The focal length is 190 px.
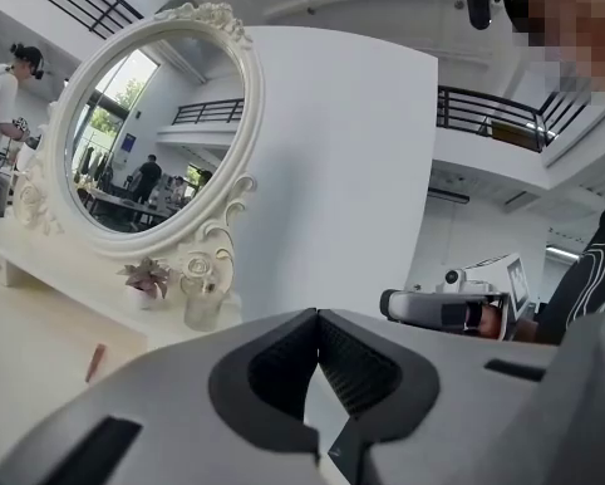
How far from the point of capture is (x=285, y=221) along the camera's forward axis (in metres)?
0.712

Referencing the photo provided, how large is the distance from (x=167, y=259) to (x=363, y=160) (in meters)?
0.659

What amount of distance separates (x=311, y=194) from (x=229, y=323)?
1.634 ft

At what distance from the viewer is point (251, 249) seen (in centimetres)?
76.1

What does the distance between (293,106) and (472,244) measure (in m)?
3.557

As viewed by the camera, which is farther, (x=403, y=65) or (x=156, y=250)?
(x=403, y=65)

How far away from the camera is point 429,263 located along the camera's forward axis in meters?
2.846

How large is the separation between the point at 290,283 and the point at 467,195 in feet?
12.343

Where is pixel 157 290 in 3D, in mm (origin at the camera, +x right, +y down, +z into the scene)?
(-272, 97, 310)

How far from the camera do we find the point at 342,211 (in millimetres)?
628

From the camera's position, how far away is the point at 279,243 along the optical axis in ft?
2.341

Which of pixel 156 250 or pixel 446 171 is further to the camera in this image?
pixel 446 171

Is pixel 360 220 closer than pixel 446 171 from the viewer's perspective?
Yes

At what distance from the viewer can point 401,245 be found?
1.778 ft

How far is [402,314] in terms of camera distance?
5.78 inches

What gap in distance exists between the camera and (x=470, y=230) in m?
2.615

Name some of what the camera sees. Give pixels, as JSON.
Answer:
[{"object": "mirror", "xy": [153, 138]}]

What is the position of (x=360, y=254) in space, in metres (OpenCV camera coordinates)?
(0.185, 0.040, 0.589)
